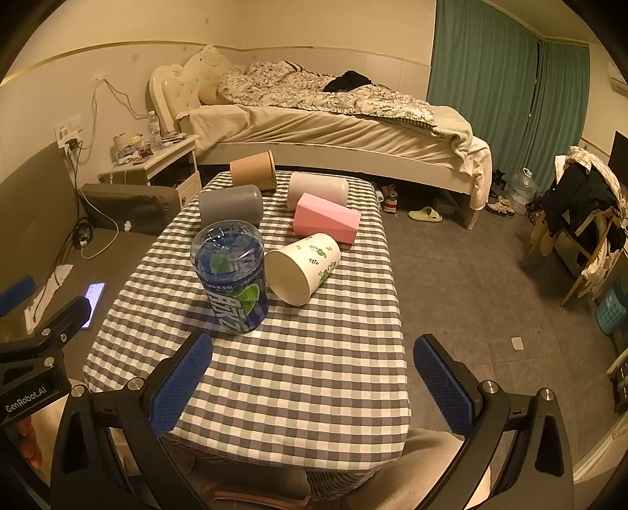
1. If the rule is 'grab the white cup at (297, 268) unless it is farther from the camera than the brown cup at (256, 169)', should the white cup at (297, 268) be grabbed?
Yes.
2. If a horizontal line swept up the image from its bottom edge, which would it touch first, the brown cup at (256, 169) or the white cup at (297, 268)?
The white cup.
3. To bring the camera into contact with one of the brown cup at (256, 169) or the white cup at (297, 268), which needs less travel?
The white cup.
